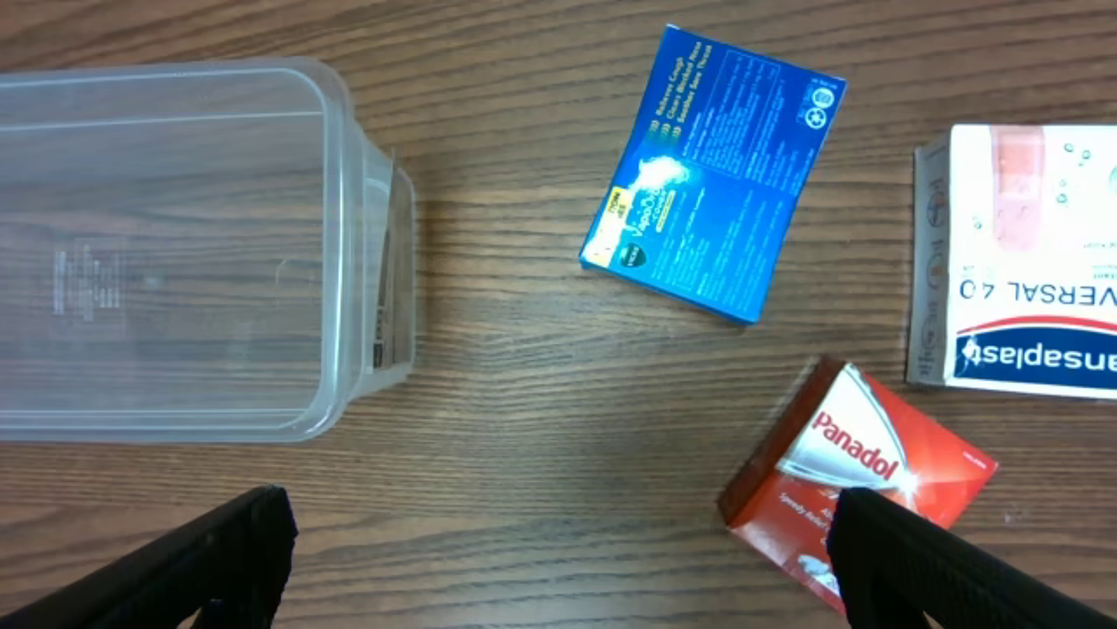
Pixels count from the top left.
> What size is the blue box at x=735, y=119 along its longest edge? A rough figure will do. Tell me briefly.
Somewhere around 0.11 metres.
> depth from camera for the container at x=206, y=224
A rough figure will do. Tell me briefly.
Looks like 0.31 metres.
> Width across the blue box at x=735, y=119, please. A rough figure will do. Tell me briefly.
0.08 metres wide.
